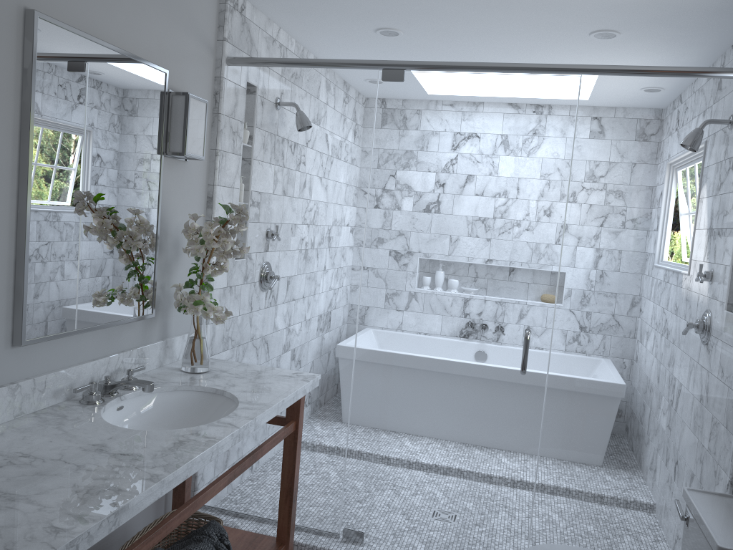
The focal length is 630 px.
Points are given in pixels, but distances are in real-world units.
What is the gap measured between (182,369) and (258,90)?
469 centimetres

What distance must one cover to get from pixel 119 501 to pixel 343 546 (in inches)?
63.5

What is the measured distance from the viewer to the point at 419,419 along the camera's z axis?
5.69 meters

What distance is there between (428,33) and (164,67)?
4.70 feet

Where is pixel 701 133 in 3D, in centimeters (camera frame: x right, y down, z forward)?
(306, -129, 580)

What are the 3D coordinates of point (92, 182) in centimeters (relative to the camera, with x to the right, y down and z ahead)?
(-92, -31, 212)

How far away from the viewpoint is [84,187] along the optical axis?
2086 mm

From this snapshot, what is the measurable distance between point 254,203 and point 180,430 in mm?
4388

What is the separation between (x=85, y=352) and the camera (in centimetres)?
222

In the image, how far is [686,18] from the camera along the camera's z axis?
276 cm

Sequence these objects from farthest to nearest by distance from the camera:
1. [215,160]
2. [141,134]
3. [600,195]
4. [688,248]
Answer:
[600,195]
[688,248]
[215,160]
[141,134]

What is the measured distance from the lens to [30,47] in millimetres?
1817

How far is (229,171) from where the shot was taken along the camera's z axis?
6.15 m

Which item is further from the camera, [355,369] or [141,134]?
[355,369]

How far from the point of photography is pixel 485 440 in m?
5.54

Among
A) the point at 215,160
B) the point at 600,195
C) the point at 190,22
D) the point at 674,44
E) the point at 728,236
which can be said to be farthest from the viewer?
the point at 600,195

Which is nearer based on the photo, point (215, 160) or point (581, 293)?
point (215, 160)

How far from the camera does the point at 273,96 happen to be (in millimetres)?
6747

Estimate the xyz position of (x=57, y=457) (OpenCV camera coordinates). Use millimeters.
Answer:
(-805, 477, 1655)

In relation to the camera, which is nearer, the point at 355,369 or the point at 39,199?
the point at 39,199

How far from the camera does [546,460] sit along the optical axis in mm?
5446

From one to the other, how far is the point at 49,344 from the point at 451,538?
130 inches

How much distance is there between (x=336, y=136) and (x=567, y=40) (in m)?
4.31
